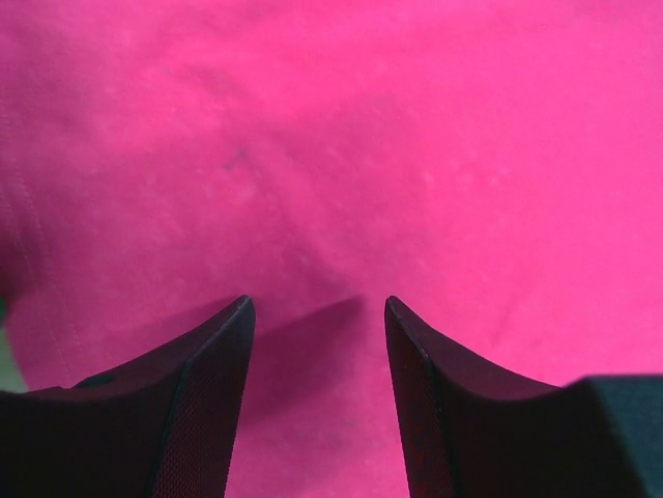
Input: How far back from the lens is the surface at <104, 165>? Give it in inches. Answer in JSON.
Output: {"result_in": 5.4}
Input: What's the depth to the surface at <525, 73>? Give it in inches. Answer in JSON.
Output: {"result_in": 6.8}
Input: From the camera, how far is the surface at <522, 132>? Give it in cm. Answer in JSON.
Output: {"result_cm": 17.5}
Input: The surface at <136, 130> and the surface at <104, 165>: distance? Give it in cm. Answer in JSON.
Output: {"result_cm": 1.6}
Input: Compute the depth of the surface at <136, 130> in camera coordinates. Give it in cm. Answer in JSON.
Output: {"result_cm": 13.9}
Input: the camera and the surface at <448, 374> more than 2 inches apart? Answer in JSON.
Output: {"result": true}
